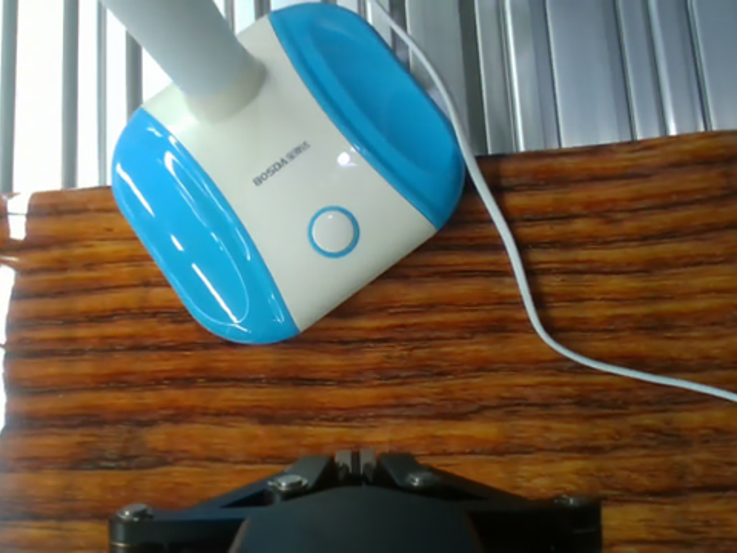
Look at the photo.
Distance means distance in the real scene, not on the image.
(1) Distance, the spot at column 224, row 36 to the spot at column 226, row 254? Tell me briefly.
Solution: 0.105 metres or so.
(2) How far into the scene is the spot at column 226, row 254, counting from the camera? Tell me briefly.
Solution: Maybe 0.352 metres.
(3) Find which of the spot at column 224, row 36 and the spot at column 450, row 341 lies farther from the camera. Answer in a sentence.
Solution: It's the spot at column 450, row 341.
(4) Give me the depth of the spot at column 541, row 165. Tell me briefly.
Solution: Estimated at 0.374 metres.
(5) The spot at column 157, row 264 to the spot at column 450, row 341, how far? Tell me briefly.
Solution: About 0.168 metres.
